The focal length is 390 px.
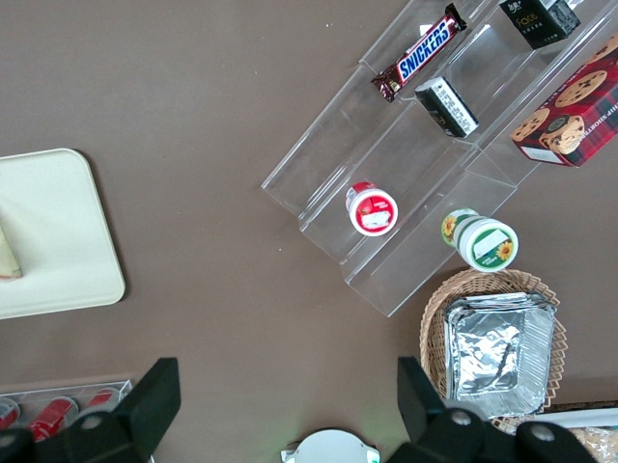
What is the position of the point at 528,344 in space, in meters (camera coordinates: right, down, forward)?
(0.336, 0.183, 0.606)

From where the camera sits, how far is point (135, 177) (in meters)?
0.576

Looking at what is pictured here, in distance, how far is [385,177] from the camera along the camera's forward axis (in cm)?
59.1

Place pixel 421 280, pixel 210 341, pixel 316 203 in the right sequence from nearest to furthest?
pixel 421 280
pixel 316 203
pixel 210 341

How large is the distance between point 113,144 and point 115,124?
1.10 inches

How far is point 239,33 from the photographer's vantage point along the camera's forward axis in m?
0.522

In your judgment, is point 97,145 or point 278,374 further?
point 278,374

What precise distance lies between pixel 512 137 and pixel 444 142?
3.79 inches

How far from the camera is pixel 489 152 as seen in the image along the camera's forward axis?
0.556 meters

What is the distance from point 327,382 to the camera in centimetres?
69.0

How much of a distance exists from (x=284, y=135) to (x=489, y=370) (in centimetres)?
48.6

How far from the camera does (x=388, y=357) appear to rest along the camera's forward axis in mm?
687

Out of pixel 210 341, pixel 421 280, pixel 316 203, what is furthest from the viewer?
pixel 210 341

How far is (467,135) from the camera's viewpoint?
0.464m

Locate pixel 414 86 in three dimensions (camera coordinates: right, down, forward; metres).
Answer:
(0.138, -0.197, 0.531)

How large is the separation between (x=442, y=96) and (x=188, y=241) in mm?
421

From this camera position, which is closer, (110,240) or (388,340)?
(110,240)

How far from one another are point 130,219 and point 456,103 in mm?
487

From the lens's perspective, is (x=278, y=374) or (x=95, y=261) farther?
(x=278, y=374)

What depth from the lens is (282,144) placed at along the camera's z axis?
1.865ft

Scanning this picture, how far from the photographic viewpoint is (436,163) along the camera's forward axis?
1.924ft

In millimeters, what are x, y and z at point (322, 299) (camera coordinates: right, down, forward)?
(12, 119, 643)

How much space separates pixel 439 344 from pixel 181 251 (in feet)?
1.464
